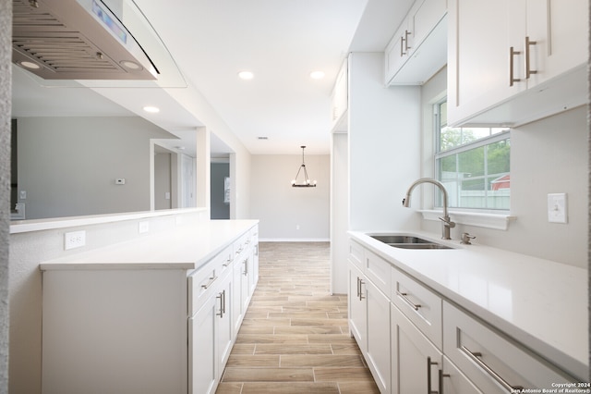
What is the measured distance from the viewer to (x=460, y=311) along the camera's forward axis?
2.63 ft

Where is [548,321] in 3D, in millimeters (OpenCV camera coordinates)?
(556, 272, 596)

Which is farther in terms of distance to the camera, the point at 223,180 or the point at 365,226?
the point at 223,180

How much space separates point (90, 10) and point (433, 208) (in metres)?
2.39

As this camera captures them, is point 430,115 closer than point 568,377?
No

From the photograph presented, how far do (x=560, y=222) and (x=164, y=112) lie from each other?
135 inches

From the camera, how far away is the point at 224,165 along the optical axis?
9.76 m

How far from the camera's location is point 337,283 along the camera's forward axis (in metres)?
3.31

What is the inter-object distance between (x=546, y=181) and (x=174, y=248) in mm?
1864

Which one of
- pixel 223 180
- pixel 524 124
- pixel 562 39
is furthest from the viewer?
pixel 223 180

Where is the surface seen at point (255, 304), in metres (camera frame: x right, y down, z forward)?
(-0.45, 1.20, 3.03)

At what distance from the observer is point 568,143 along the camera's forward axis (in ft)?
3.54

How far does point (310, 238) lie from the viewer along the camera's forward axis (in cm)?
792

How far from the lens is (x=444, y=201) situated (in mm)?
1738

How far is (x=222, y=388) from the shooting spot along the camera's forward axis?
5.54ft

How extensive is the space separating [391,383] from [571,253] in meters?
0.95

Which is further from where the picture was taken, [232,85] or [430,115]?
[232,85]

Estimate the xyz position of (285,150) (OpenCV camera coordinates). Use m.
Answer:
(-0.26, -1.25, 7.30)

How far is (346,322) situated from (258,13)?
105 inches

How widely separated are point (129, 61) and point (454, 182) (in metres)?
2.21

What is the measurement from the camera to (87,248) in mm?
1475

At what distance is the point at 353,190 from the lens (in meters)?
2.27

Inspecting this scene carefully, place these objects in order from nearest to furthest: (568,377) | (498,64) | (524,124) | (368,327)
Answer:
(568,377) → (498,64) → (524,124) → (368,327)
